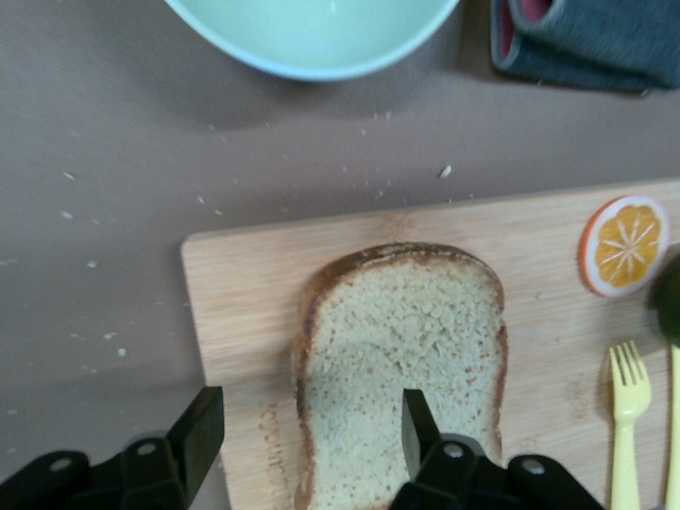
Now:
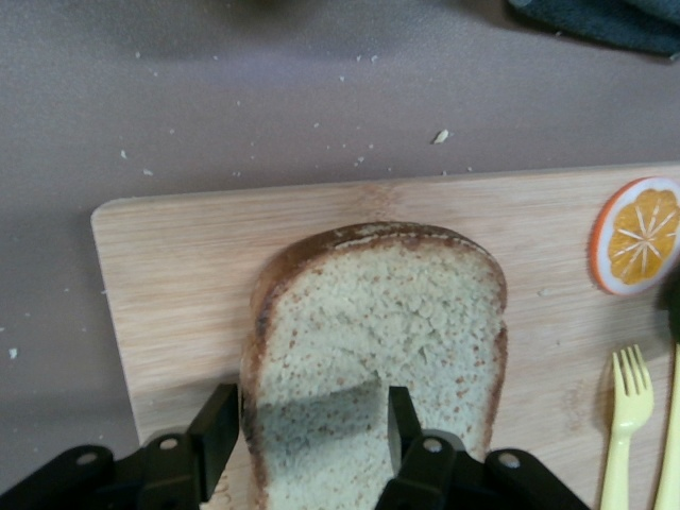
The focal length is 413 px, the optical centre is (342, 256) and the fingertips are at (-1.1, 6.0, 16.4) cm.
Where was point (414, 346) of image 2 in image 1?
[429, 342]
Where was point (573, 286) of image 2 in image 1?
[567, 290]
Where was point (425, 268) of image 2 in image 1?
[434, 278]
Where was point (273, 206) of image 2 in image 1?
[314, 234]
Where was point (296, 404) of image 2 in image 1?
[336, 388]
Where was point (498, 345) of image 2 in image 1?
[499, 340]
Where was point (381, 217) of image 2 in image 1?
[398, 239]
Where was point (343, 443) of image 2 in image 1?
[374, 421]
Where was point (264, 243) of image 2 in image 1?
[307, 263]
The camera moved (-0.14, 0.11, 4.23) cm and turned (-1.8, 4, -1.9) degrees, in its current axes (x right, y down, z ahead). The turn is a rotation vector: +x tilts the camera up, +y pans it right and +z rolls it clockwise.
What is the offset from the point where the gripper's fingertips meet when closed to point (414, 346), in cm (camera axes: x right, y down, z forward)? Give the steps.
Match in image 1: (429, 342)
Lens distortion: small
Corrected for the turn = (429, 342) rotated by (1.8, -4, 1.9) degrees = (396, 330)
Shift in x = 396 - 414 = -18 px
Pixels from centre = 396 - 342 = 54 px
Depth = (focal length * move right - pixels from centre * move ahead) / shift = (413 * (-0.14) - 54 * 4.23) / (-18) = (-57.82 - 228.42) / (-18) = -286.24 / (-18) = 15.9 cm
Right of the camera = (x - centre x) * depth / focal length = (414 - 342) * 15.9 / 413 = 2.8 cm
Down from the camera = (y - centre y) * depth / focal length = (346 - 256) * 15.9 / 413 = 3.5 cm
Offset = (right, down, depth) - fingertips = (2.8, 3.5, 15.9) - (-1.1, 6.0, 16.4) = (3.9, -2.5, -0.5) cm
Between the fingers? no
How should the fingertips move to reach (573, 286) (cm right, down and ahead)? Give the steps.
Match in image 1: (567, 290)
Lens distortion: small
Corrected for the turn = (567, 290) rotated by (1.8, -4, 1.9) degrees = (529, 283)
Shift in x = 529 - 573 = -44 px
Pixels from centre = 529 - 342 = 187 px
Depth = (focal length * move right - pixels from centre * move ahead) / shift = (413 * (-0.14) - 187 * 4.23) / (-44) = (-57.82 - 791.01) / (-44) = -848.83 / (-44) = 19.3 cm
Right of the camera = (x - centre x) * depth / focal length = (573 - 342) * 19.3 / 413 = 10.8 cm
Down from the camera = (y - centre y) * depth / focal length = (286 - 256) * 19.3 / 413 = 1.4 cm
Offset = (right, down, depth) - fingertips = (10.8, 1.4, 19.3) - (-1.1, 6.0, 16.4) = (11.9, -4.6, 2.9) cm
Between the fingers? no
